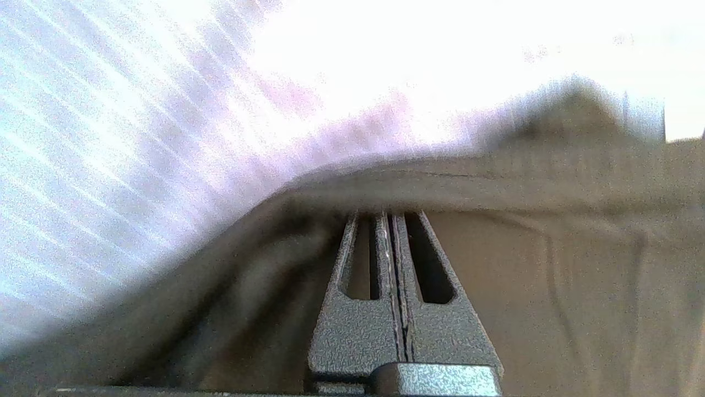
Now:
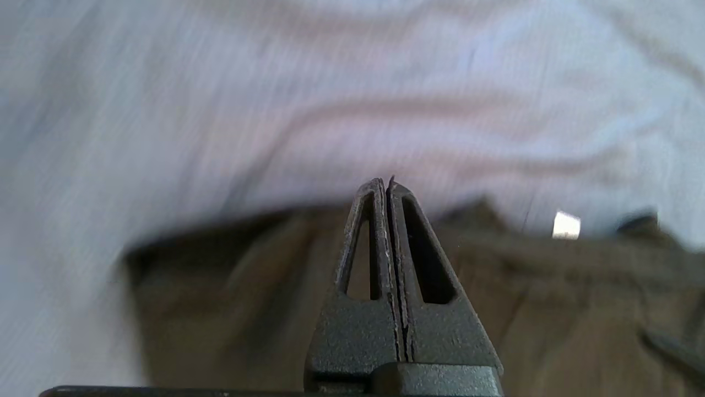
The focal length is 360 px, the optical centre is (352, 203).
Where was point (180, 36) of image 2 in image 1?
out of view
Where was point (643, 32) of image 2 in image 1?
out of view
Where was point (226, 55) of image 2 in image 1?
out of view
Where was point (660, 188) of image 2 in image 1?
out of view
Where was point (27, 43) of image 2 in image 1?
out of view
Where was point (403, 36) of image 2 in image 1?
out of view
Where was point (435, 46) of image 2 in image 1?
out of view
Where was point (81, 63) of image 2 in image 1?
out of view
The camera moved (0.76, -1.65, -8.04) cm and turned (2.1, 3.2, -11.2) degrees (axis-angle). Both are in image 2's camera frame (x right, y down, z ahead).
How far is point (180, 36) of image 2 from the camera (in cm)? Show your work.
Match in image 1: out of view, so can't triangulate
Depth by eye ~ 17.1 cm
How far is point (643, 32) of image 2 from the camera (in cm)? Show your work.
Match in image 1: out of view, so can't triangulate
Depth by eye ~ 31.3 cm
